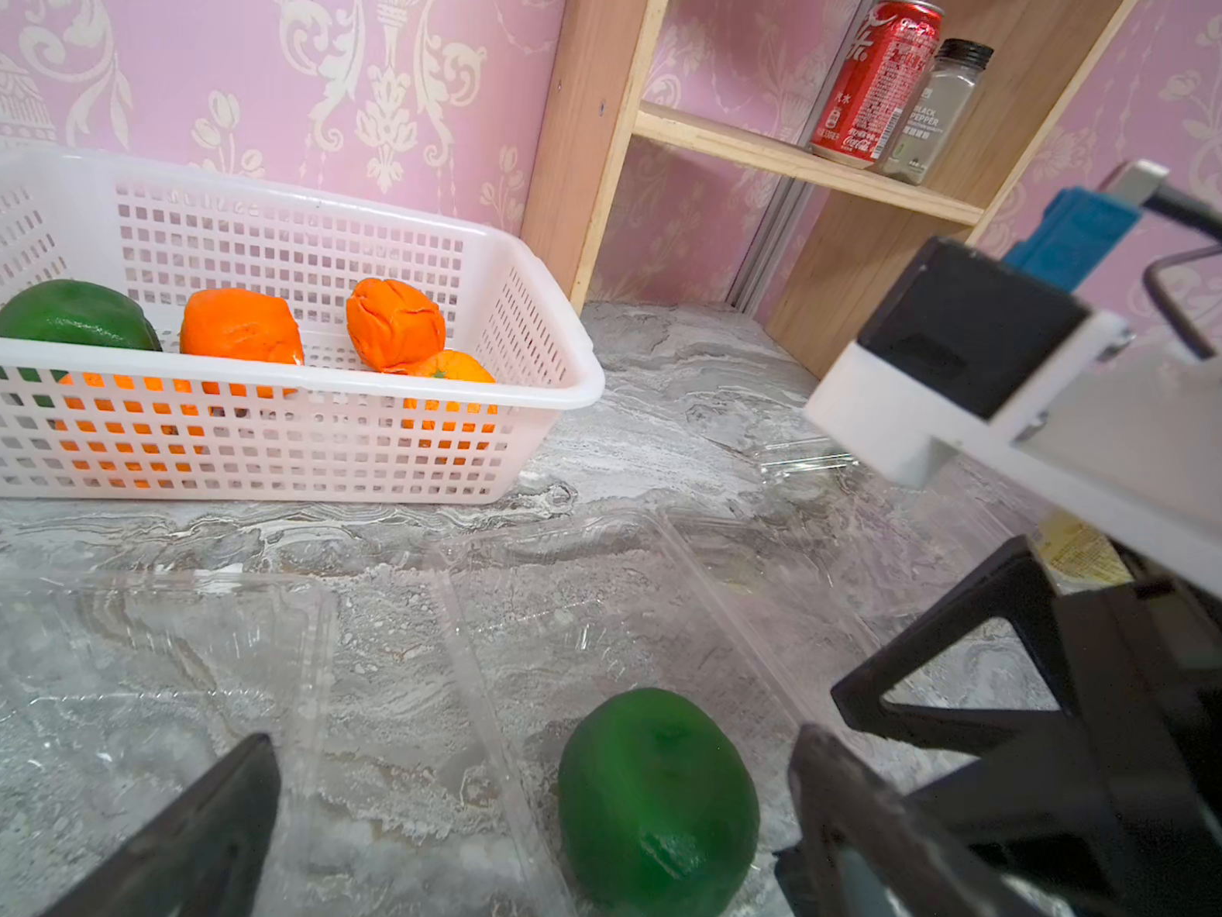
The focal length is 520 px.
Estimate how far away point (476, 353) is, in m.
0.471
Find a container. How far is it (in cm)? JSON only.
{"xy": [891, 53], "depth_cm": 45.3}
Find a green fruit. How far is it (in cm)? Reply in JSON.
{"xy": [659, 805], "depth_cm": 16.9}
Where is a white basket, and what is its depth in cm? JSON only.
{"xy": [312, 428], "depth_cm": 25.3}
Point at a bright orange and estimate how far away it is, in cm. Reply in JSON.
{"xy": [395, 321], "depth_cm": 38.3}
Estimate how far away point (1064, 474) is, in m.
0.097
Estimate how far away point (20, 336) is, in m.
0.264
